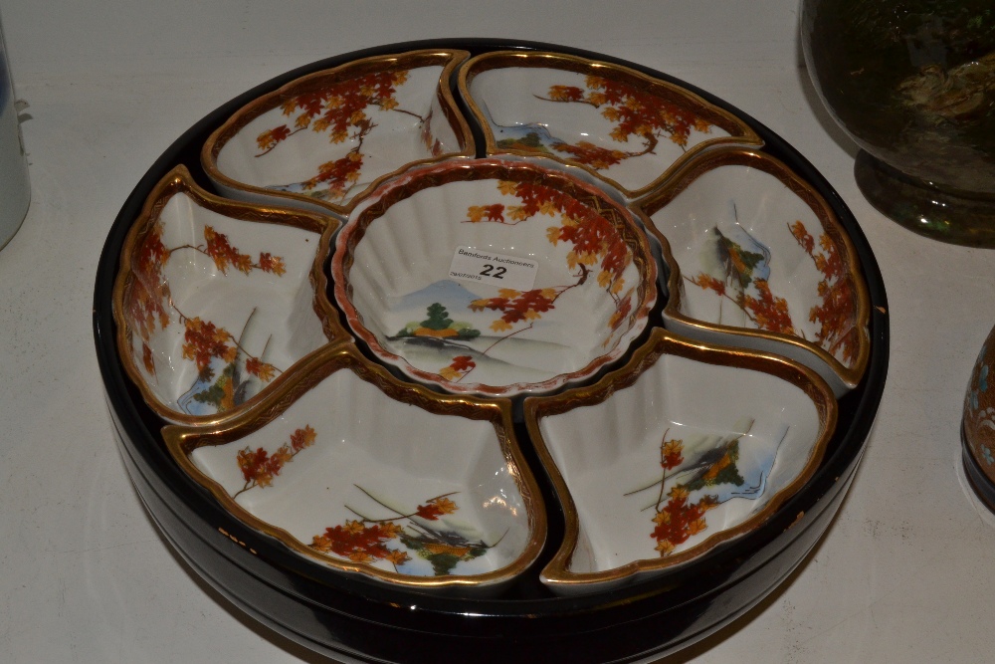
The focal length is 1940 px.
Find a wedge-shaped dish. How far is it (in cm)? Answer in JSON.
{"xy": [375, 476], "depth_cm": 70.9}
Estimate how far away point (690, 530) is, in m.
0.69
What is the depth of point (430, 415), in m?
0.70
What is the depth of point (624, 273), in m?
0.77
